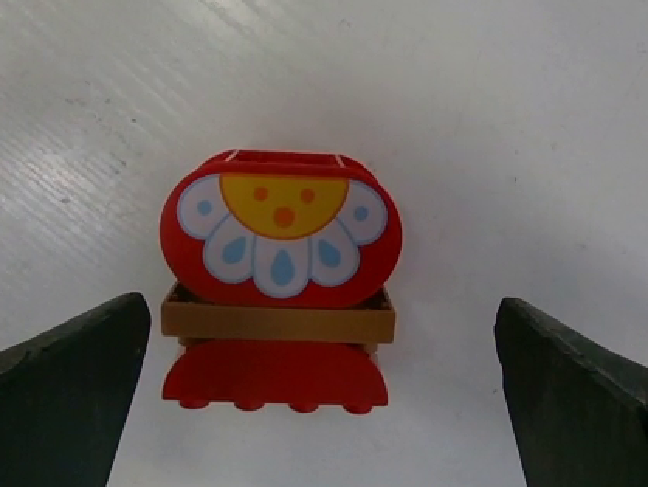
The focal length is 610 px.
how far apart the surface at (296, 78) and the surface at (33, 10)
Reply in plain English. distance from the surface at (296, 78) to the surface at (33, 10) is roughly 76 millimetres
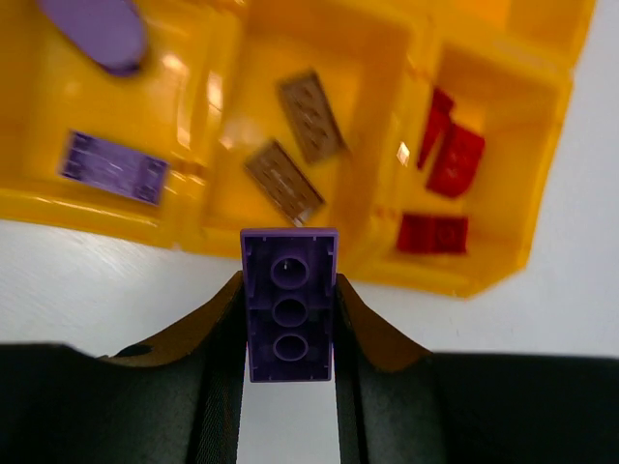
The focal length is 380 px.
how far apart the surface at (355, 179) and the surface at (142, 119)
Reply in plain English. distance from the surface at (355, 179) to the surface at (142, 119) is roughly 158 millimetres
